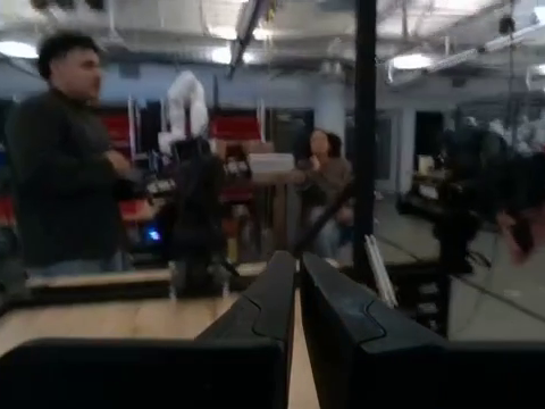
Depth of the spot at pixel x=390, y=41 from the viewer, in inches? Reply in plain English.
About 176.7 in.
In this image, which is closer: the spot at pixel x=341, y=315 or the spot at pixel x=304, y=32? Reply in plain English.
Closer: the spot at pixel x=341, y=315
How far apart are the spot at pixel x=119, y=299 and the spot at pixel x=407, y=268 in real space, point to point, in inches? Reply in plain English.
Approximately 25.4 in.
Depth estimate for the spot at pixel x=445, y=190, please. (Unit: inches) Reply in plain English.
Somewhere near 34.2 in.
